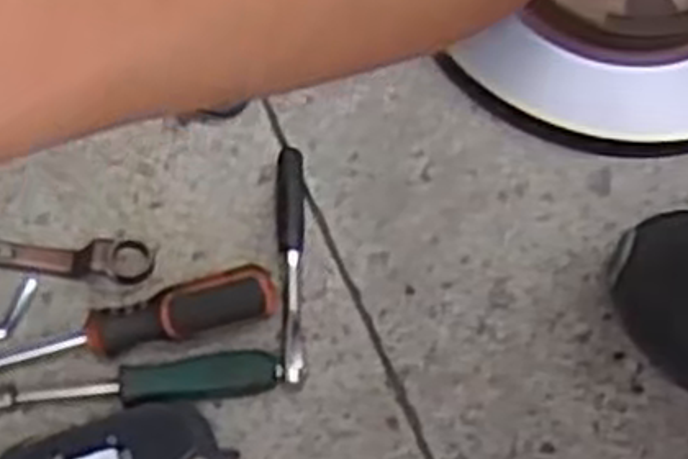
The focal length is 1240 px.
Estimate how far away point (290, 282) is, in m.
0.685
